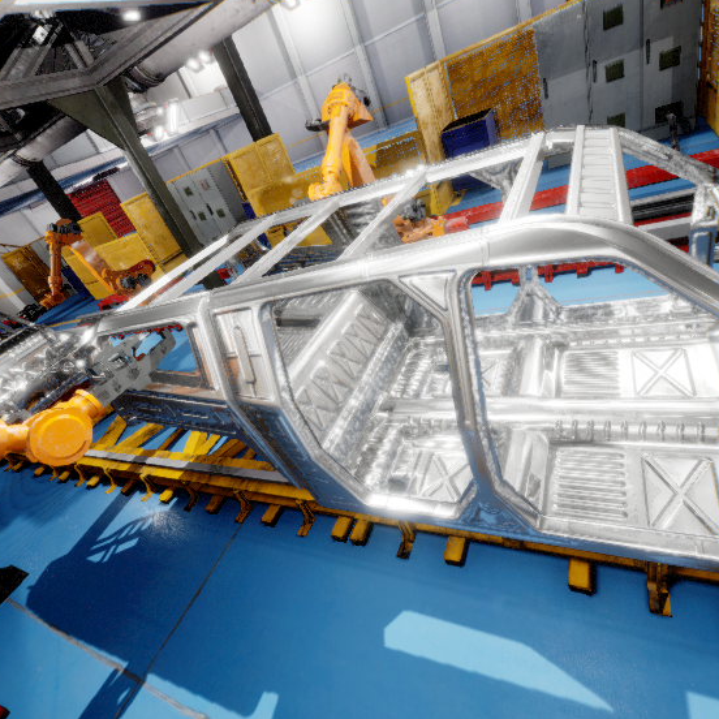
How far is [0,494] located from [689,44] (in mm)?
11129

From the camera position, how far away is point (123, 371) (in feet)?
6.92

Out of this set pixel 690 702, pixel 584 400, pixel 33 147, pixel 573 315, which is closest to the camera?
pixel 690 702

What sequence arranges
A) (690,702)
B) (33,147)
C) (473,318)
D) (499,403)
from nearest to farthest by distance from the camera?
(473,318) → (690,702) → (499,403) → (33,147)

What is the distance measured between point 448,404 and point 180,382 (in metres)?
1.71

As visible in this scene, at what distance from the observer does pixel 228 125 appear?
28.4 meters

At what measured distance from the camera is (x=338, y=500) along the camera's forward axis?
2324 mm

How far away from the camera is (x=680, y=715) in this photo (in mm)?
1619

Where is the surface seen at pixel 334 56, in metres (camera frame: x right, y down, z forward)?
(-1.41, -16.56, 23.25)

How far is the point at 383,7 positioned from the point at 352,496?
86.0 ft

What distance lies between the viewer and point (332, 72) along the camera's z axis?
23.7 metres

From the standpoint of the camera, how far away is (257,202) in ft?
29.8

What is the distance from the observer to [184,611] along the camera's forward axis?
2811mm

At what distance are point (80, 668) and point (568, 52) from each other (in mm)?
9392

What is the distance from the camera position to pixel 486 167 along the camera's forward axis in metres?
2.32

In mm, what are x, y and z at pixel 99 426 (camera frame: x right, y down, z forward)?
(-3607, 941, 5725)

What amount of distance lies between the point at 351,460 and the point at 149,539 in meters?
2.09

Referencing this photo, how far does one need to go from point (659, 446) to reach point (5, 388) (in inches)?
291

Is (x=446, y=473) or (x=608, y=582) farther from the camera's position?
(x=446, y=473)

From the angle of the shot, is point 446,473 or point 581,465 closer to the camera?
point 581,465

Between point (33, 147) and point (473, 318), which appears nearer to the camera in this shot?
point (473, 318)

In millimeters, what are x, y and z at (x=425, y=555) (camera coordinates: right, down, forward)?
(402, 1205, 2529)

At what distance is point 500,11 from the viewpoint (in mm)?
19526
